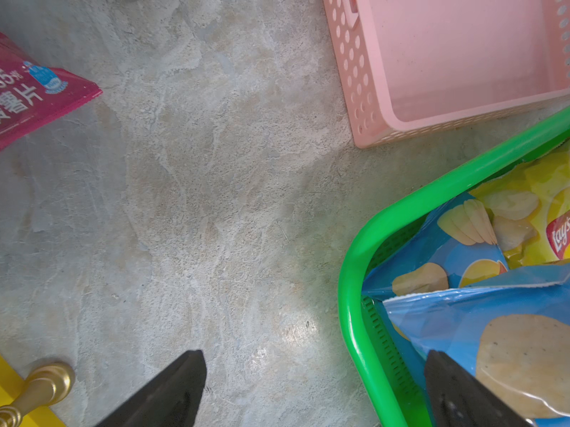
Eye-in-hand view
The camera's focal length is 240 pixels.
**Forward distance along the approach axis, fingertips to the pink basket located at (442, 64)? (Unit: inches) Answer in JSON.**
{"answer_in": 10.4}

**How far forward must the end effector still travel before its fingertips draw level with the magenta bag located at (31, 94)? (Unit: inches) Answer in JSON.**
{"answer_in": 4.4}

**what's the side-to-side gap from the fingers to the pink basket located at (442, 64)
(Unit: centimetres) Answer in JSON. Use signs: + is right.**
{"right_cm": 14.8}

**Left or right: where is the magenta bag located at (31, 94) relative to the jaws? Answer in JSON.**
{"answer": "left"}

